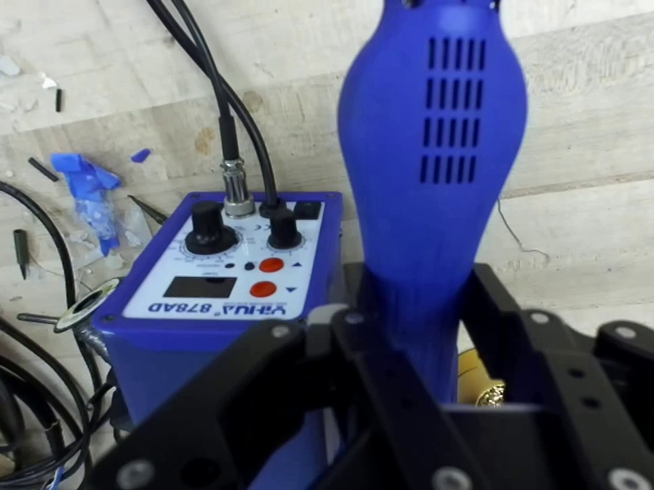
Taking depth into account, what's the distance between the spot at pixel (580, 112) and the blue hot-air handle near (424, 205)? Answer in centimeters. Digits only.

19.1

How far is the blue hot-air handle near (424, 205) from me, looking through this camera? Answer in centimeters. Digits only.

13.7

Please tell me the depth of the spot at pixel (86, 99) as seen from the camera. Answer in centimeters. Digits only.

30.0

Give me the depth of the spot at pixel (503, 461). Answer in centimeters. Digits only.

8.3

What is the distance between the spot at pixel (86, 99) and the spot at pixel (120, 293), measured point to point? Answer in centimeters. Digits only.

14.2

